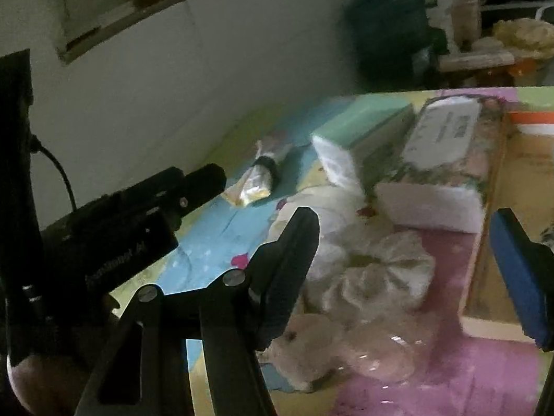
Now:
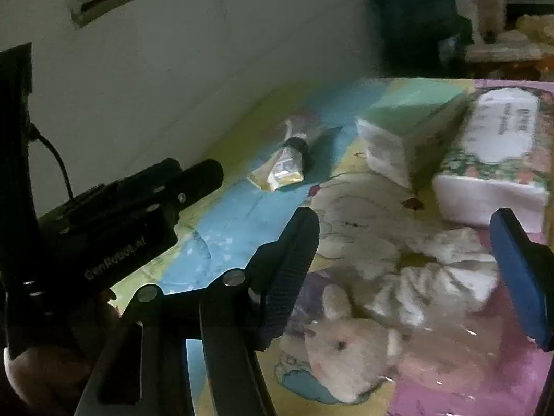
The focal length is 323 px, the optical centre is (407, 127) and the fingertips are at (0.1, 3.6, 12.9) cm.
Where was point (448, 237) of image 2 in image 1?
[390, 239]
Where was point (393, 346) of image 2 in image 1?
[336, 338]
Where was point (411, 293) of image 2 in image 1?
[353, 290]
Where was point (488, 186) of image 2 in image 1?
[423, 191]
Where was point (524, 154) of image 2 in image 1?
[458, 159]
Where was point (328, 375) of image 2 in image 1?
[285, 365]
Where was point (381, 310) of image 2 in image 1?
[328, 306]
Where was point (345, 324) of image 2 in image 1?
[297, 319]
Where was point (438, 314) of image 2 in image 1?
[377, 309]
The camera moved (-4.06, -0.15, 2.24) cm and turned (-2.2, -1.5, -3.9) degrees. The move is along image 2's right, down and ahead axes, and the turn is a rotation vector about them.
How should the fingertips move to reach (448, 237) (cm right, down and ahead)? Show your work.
In image 1: (390, 239)
Lens distortion: small
Corrected for the turn = (390, 239) rotated by (2.2, 1.5, 3.9) degrees = (392, 224)
Disparity in x = 392 - 448 = -56 px
Pixels from centre = 392 - 407 = -15 px
Depth = (focal length · move right - pixels from centre · move ahead) / disparity = (323 · (-4.06) - (-15) · 2.24) / (-56) = (-1311.38 - (-33.6)) / (-56) = -1277.78 / (-56) = 22.8 cm
Right of the camera ≈ 3.1 cm
Down from the camera ≈ 8.2 cm
From the fingertips = (right, down, depth) - fingertips = (3.1, 8.2, 22.8) - (0.1, 3.6, 12.9) = (3.0, 4.6, 9.9) cm
Would closing now pinch that exact spot? no
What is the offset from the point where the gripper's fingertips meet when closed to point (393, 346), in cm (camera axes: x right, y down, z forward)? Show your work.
In image 1: (336, 338)
Lens distortion: too large to triangulate
Depth by eye ≈ 15.0 cm
Right of the camera ≈ -0.8 cm
Down from the camera ≈ 12.3 cm
From the fingertips = (right, down, depth) - fingertips = (-0.8, 12.3, 15.0) - (0.1, 3.6, 12.9) = (-0.9, 8.7, 2.1) cm
Would closing now pinch that exact spot? no
